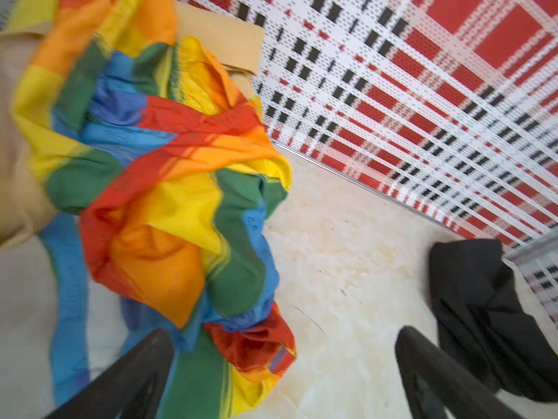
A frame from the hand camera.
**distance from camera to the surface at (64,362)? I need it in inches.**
Close to 7.4 in.

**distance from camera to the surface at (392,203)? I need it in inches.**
Close to 23.4 in.

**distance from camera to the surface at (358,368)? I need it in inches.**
Close to 11.8 in.

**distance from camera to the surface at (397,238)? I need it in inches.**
Close to 20.1 in.

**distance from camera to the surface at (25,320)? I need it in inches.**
Close to 7.8 in.

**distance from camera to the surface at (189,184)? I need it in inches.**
Close to 7.2 in.

